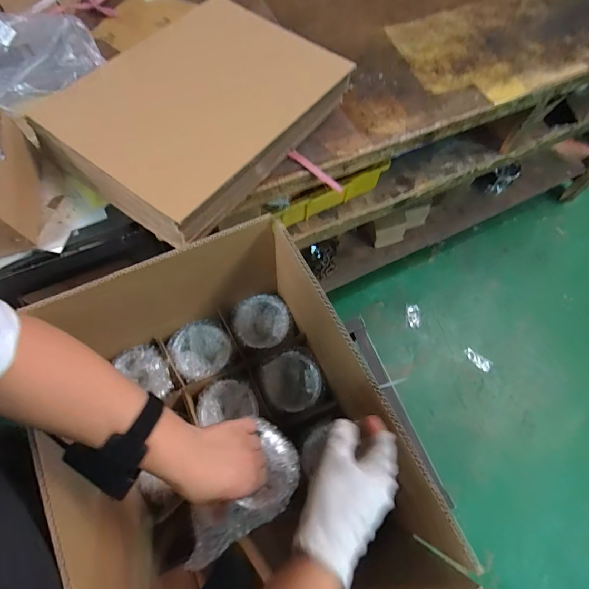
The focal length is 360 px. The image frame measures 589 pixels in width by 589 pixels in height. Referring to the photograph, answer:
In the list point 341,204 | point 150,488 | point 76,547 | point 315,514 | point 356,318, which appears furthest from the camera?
point 356,318

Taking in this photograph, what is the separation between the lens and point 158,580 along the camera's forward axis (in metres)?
0.47

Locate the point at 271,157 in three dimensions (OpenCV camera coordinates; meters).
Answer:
(-0.038, -0.223, 0.585)

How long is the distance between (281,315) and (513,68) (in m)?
0.70

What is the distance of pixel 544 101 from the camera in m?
0.80

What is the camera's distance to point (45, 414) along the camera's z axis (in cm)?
28.1

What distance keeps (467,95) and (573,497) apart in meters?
1.22

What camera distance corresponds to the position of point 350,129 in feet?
2.19

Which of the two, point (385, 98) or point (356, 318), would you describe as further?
point (356, 318)

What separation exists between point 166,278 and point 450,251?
1214mm

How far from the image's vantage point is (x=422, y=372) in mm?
1273

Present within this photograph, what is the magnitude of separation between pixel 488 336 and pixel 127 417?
52.11 inches

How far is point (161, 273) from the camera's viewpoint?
48.3 centimetres

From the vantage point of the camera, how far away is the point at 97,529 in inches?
15.76

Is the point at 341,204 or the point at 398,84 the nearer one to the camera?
the point at 398,84

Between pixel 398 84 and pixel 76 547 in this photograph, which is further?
pixel 398 84

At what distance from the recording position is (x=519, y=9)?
81.3 cm

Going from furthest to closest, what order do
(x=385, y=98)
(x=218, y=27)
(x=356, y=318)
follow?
(x=356, y=318)
(x=385, y=98)
(x=218, y=27)

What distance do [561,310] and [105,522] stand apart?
1608mm

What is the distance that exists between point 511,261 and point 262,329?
4.113 ft

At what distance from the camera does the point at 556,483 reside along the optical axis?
3.779 ft

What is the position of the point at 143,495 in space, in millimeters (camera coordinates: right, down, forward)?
(-223, 296, 532)

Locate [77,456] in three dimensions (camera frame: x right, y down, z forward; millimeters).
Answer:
(-207, 154, 344)
